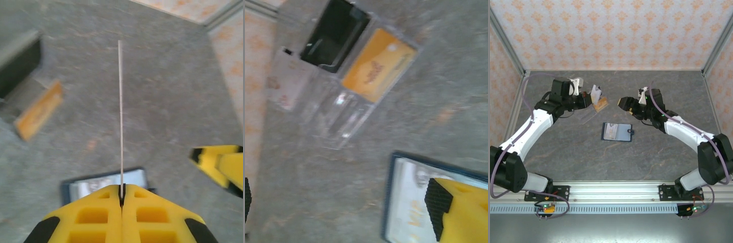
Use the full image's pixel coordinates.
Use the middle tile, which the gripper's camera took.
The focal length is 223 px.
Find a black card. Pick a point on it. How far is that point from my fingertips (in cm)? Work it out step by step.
Where the fingertips would meet: pixel (338, 188), depth ≈ 9.3 cm
Black card: pixel (335, 32), depth ≈ 27.5 cm
Forward = object depth - fingertip depth = 27.5 - 9.3 = 18.2 cm
Right of the fingertips ≈ -0.3 cm
Down from the fingertips ≈ -12.4 cm
Distance = √(forward² + right² + down²) = √(18.2² + (-0.3)² + (-12.4)²) = 22.0 cm
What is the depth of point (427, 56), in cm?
25.4
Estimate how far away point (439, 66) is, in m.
0.242
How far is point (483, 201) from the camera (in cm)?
6.9
